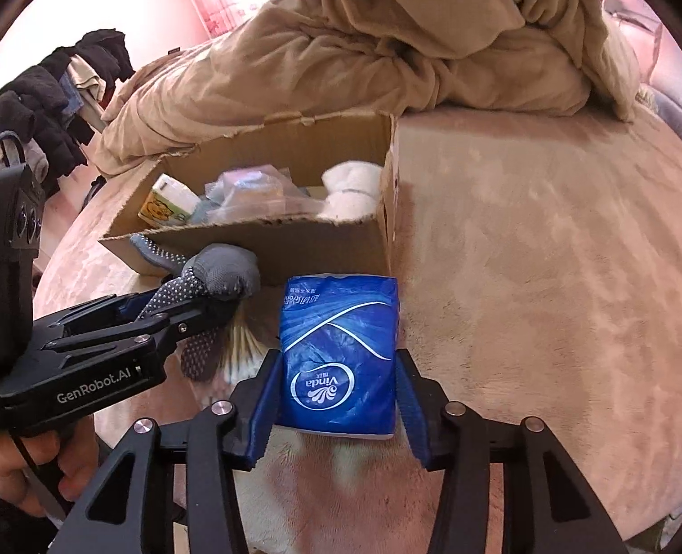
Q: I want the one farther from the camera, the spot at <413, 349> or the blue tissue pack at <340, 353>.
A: the spot at <413, 349>
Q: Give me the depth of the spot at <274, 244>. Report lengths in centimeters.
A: It's about 14.3 centimeters away.
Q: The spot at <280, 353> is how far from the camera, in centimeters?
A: 11.4 centimeters.
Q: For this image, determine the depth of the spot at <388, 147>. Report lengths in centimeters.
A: 20.4 centimeters.
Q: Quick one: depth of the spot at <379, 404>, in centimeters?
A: Maybe 10.2 centimeters.
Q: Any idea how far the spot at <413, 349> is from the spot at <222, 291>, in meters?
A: About 0.108 meters apart.
